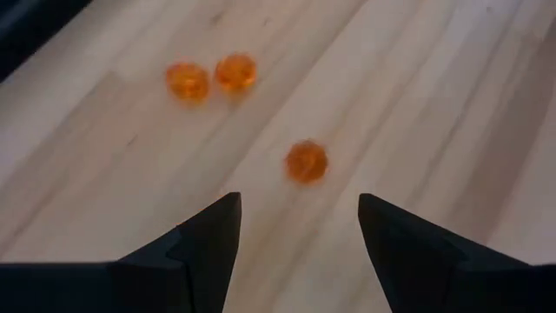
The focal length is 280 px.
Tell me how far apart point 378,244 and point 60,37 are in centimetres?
19.9

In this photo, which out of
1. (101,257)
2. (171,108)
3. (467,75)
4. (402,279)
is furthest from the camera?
(467,75)

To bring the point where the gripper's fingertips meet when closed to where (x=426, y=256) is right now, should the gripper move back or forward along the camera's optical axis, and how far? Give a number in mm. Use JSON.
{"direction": "back", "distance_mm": 42}

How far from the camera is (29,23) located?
0.15 meters

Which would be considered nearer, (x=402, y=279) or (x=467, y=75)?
(x=402, y=279)

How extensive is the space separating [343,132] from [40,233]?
16.7 centimetres

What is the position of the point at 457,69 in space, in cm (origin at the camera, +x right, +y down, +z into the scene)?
(11.6, -5.9, 18.3)

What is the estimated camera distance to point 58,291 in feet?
0.11

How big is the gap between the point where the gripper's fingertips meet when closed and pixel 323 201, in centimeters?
4.8

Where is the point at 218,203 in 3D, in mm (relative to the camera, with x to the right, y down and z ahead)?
(-20, 15, 93)

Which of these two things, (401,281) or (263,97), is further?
(263,97)

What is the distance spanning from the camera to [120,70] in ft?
0.53

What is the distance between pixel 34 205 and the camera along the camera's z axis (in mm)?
140

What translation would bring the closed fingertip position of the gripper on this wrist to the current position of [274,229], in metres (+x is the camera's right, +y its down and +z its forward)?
(-0.013, 0.018, 0.040)

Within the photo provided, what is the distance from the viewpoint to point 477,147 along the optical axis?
0.17m

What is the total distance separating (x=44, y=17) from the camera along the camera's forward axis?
0.15 meters

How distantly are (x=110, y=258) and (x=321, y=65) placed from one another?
0.16 meters

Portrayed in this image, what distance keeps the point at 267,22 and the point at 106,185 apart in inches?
5.25

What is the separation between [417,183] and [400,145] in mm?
24

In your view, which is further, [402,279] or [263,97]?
[263,97]

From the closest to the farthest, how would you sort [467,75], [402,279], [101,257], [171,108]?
[402,279]
[101,257]
[171,108]
[467,75]

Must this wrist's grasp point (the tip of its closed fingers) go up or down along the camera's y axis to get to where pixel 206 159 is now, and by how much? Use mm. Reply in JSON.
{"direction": "up", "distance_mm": 19}

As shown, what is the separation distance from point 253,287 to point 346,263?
50 mm

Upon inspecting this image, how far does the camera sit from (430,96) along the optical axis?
0.18 m

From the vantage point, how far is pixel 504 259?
6.0 cm

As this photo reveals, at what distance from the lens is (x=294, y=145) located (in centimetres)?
16.0

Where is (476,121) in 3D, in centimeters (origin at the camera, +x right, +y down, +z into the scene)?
(12.4, -2.4, 17.6)
